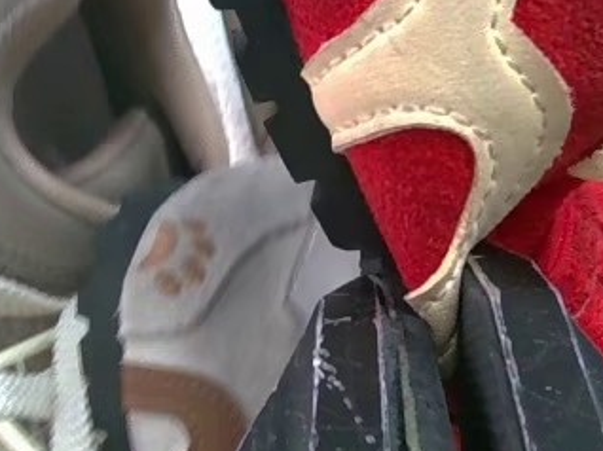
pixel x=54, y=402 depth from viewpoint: 15.3 cm
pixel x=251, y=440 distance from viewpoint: 6.8 cm
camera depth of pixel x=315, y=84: 8.1 cm
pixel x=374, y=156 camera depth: 7.9 cm
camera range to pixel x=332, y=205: 8.8 cm
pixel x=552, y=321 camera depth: 7.2 cm
